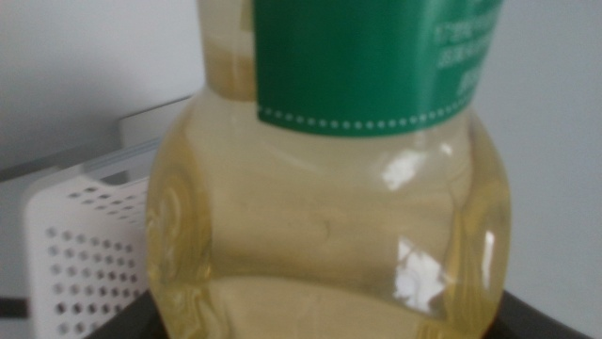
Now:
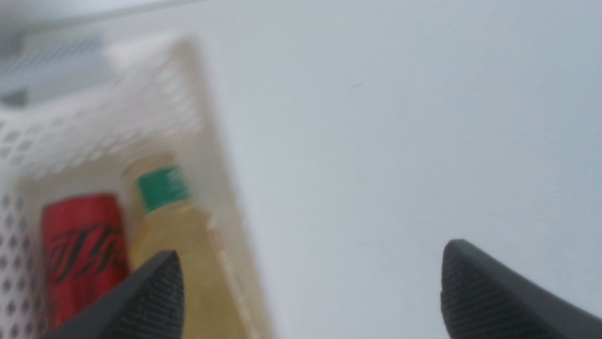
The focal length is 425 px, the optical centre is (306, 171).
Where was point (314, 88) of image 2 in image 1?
hidden
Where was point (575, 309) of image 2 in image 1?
on the gripper
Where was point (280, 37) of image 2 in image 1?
hidden
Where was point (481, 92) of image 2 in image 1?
[531, 127]
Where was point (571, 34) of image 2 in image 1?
out of view
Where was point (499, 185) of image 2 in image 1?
[552, 220]
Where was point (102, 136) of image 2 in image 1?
hidden
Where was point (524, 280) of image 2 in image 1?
on the gripper
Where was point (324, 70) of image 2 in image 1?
hidden
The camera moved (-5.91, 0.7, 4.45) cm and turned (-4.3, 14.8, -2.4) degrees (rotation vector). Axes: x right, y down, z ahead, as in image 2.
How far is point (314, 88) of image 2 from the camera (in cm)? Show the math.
In image 1: hidden, so can't triangulate
Depth by eye ≈ 40.5 cm
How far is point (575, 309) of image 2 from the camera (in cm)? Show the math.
In image 1: it moves with the camera, so can't triangulate
Depth by eye ≈ 8.1 cm
